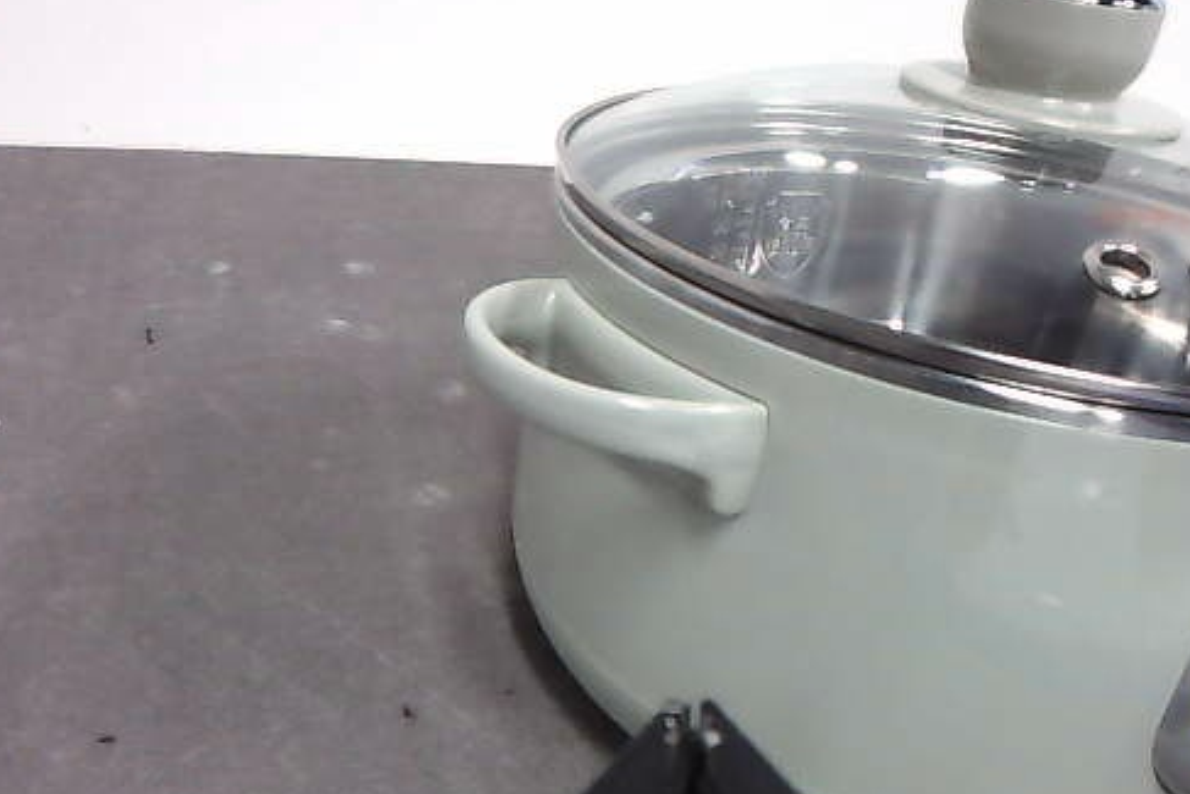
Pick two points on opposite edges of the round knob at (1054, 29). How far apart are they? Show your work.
Actual size ≈ 4.4 cm
Edges: (965, 15), (1153, 46)
Apparent size = √((1153 - 965)² + (46 - 15)²) = 191 px
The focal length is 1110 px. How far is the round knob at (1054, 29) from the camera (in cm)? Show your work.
Distance from the camera = focal length × actual size / apparent size = 1110 × 4.4 / 191 = 25.6 cm
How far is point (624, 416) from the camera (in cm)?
21.4
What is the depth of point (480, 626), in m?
0.336
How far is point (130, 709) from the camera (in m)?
0.290
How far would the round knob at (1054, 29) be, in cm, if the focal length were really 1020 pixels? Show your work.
Distance from the camera = focal length × actual size / apparent size = 1020 × 4.4 / 191 = 23.5 cm
